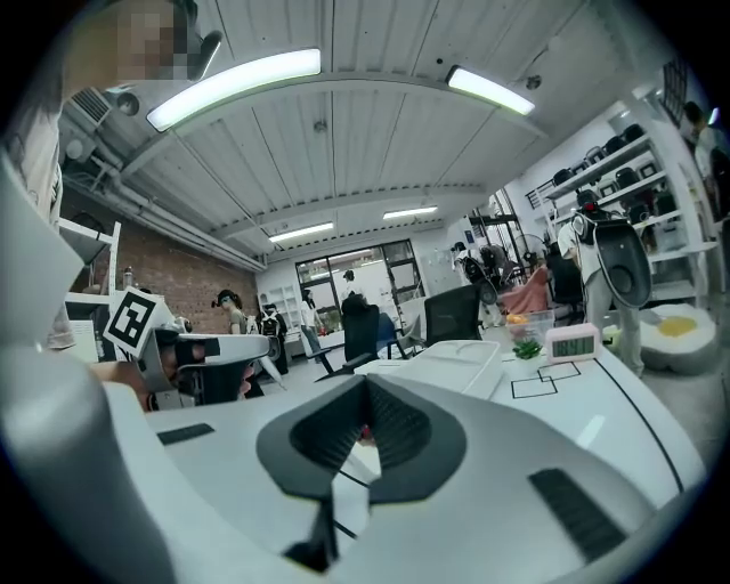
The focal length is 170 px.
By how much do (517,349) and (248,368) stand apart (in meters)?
0.53

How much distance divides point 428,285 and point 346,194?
9.600ft

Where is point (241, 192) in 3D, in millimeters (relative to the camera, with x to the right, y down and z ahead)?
(-1717, -1342, 1919)

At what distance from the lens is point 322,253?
13.877ft

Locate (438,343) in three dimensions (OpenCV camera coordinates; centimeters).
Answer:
(23.2, 17.5, 49.8)

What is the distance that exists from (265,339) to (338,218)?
3703 mm

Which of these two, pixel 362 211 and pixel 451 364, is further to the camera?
pixel 362 211

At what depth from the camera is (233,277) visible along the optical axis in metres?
3.18

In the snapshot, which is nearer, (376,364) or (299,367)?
(376,364)

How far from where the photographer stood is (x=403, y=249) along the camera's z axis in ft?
14.57

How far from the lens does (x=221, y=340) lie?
0.475ft

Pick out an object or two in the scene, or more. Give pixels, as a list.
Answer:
- bottle (363, 432)

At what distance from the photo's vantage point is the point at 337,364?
3.22 meters

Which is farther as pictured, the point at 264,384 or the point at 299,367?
the point at 299,367

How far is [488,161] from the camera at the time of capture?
226.7 cm

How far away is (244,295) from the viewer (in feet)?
11.38

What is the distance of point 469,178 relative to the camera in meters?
2.83

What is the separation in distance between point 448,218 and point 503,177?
6.605 ft
